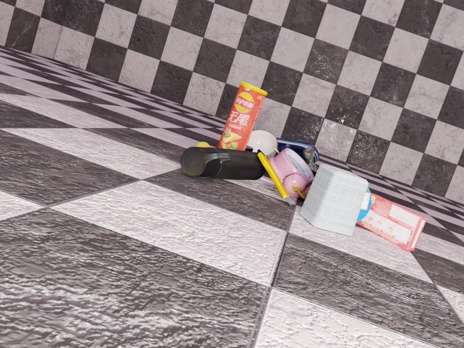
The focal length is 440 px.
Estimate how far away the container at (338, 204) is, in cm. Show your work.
Edges: (344, 170), (324, 229)
Actual span across the view: about 12.2 cm
Apparent span = sqrt((344 - 324)^2 + (229 - 170)^2) = 62 px
Distance from the camera = focal length * actual span / apparent span = 440 * 12.2 / 62 = 86.6 cm
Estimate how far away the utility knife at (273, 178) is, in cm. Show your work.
Edges: (258, 150), (291, 205)
Actual span across the view: about 13.9 cm
Apparent span = sqrt((291 - 258)^2 + (205 - 150)^2) = 64 px
Distance from the camera = focal length * actual span / apparent span = 440 * 13.9 / 64 = 95.6 cm
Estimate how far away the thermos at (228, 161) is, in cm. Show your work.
Edges: (180, 162), (265, 169)
Actual span across the view: about 18.2 cm
Apparent span = sqrt((265 - 180)^2 + (169 - 162)^2) = 85 px
Distance from the camera = focal length * actual span / apparent span = 440 * 18.2 / 85 = 94.2 cm
